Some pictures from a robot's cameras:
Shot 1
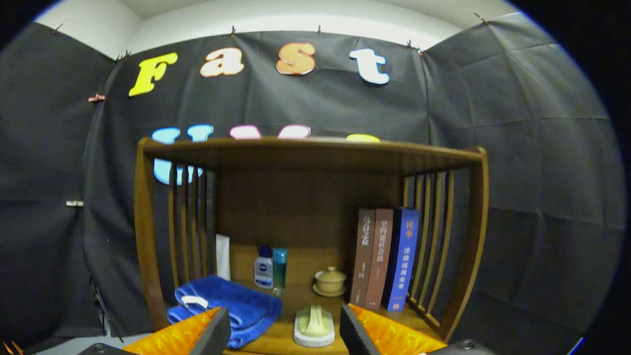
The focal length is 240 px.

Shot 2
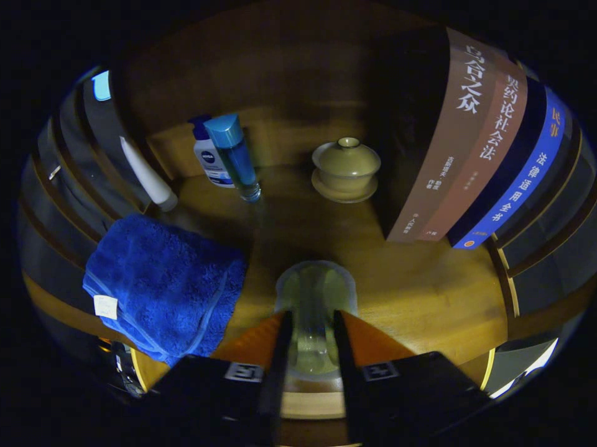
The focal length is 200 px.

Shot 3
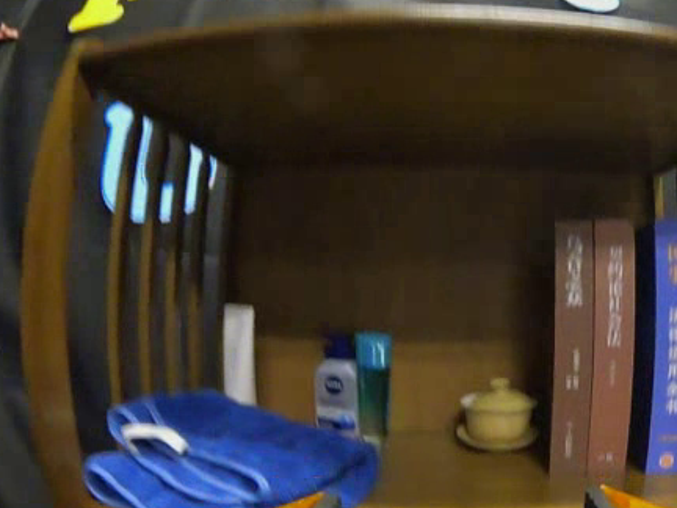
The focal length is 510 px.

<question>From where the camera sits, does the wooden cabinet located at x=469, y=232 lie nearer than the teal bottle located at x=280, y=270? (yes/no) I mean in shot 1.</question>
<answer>Yes</answer>
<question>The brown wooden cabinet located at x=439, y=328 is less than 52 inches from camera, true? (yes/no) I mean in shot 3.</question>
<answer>Yes</answer>
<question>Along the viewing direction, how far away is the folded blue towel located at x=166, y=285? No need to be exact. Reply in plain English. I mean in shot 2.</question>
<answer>Close to 6 inches.</answer>
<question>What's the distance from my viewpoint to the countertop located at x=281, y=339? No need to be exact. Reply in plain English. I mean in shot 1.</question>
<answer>Depth: 13 inches.</answer>
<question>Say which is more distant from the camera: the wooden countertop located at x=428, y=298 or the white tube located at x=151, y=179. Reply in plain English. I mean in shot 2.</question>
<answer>It would be the white tube.</answer>
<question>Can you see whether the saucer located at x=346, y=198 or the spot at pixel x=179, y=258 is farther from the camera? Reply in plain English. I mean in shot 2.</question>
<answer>That's the saucer located at x=346, y=198.</answer>
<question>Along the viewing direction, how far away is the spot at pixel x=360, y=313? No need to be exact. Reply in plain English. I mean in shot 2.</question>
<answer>Somewhere near 7 inches.</answer>
